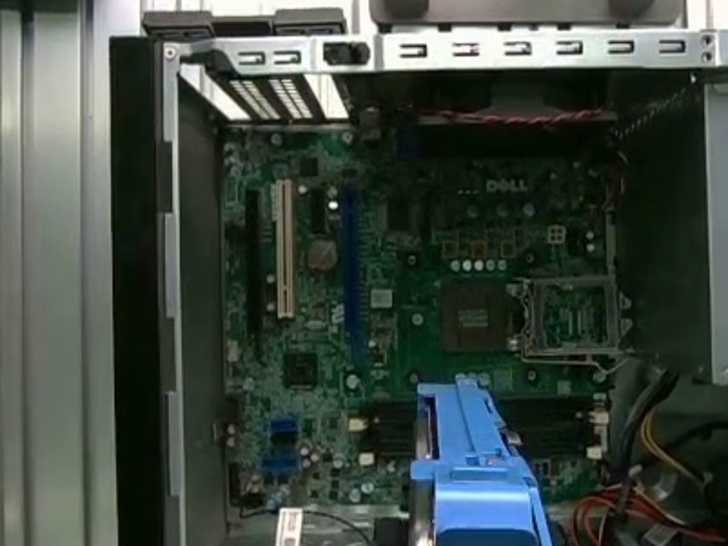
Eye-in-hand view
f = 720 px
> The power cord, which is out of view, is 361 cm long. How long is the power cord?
The power cord is 361 cm long.
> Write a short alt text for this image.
An open computer case with a green circuit board inside and a blue plastic part in the foreground.
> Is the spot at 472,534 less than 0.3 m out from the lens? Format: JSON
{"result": true}
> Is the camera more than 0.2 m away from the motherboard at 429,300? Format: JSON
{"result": true}
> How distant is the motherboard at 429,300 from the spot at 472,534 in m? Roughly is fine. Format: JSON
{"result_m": 0.34}
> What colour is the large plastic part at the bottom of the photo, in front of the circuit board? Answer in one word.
Blue
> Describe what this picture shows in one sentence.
Looking into an open desktop computer case, you can see a green Dell motherboard with slots, an open metal socket frame and coloured cables, with a blue plastic part reaching in from the bottom.
